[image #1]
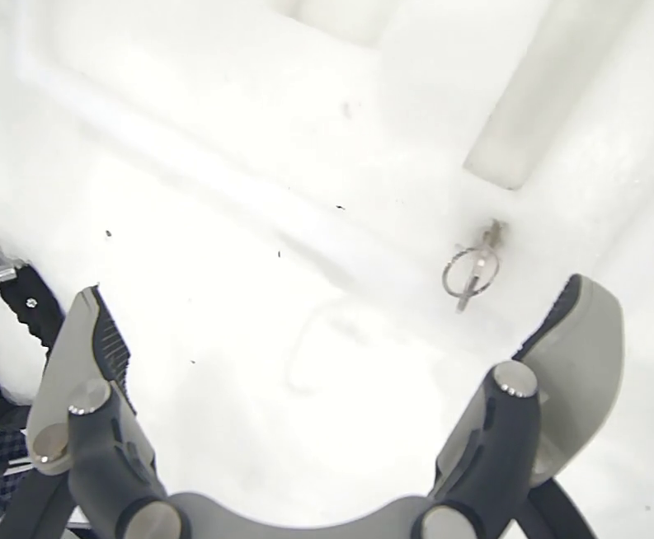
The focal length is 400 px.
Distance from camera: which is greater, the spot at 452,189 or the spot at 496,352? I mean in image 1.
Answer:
spot at 496,352
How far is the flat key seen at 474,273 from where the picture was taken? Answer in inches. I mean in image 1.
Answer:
6.0
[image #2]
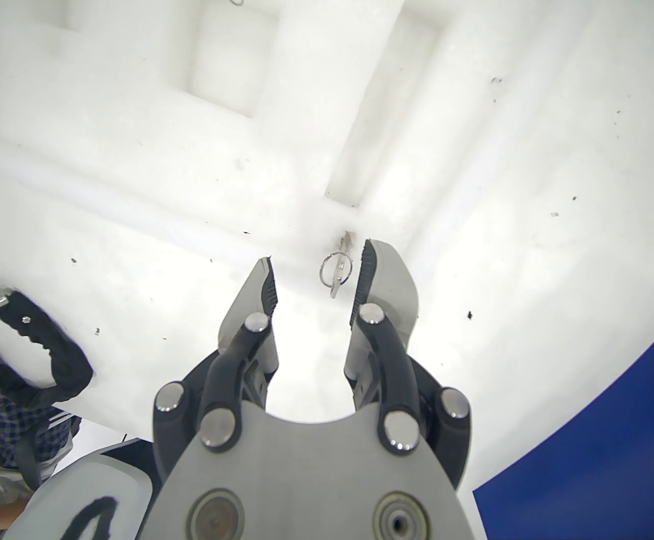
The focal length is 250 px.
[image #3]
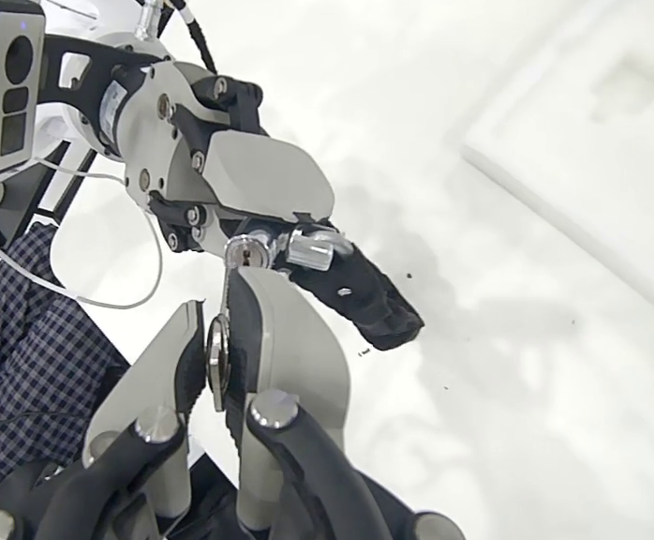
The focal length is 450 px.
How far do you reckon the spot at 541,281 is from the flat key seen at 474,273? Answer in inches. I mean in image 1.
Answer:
0.9
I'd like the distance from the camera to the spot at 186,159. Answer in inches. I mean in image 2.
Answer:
5.3
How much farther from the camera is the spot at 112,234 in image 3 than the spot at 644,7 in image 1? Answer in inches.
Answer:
19.0
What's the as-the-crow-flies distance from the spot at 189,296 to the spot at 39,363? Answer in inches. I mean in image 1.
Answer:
8.4
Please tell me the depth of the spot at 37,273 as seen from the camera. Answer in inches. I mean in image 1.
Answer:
12.4
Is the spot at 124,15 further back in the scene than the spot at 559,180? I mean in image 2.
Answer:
No
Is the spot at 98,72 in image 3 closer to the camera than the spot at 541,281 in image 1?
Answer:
No
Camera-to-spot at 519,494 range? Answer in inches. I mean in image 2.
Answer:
11.3
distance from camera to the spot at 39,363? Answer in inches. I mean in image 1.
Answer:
13.9
